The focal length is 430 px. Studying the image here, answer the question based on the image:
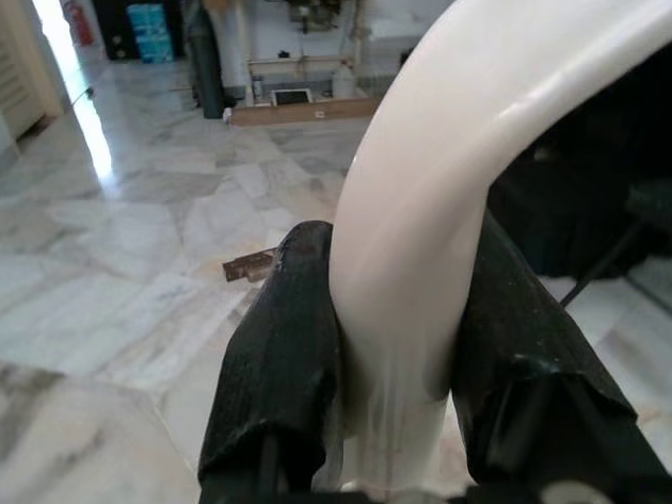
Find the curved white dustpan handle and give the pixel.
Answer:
(444, 188)

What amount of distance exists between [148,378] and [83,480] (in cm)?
22.5

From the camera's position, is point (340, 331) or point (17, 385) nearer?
point (340, 331)

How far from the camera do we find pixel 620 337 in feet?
3.494

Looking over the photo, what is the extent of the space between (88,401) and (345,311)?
109.0cm

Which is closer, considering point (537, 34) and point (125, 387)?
point (537, 34)

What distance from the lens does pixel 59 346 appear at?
3.533ft

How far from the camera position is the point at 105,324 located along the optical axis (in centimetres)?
113.9

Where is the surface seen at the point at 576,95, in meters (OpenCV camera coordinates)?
(0.042, -0.028, 0.076)

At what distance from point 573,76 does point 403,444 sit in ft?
0.238

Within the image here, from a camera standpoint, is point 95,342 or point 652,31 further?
point 95,342

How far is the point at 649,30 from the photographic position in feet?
0.213

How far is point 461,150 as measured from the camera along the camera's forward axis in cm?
8.1

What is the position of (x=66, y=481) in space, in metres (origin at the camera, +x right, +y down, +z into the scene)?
(-0.511, 0.435, 0.828)

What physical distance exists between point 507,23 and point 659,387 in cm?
114.6

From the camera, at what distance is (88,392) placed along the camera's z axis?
3.178 feet

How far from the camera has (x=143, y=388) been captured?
3.194 feet

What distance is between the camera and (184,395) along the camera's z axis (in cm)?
95.6
